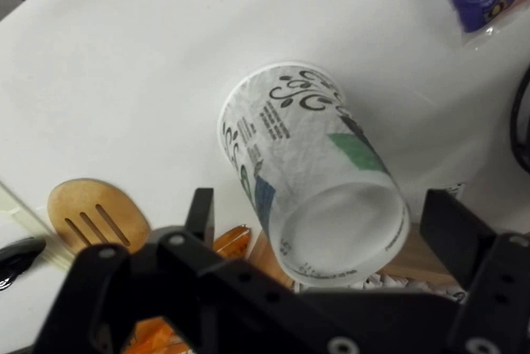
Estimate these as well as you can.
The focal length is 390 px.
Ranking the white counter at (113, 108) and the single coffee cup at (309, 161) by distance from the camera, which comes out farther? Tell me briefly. The white counter, I'd say.
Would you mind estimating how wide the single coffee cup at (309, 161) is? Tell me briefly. 0.064 m wide.
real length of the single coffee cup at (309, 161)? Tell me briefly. Best guess, 0.133 m.
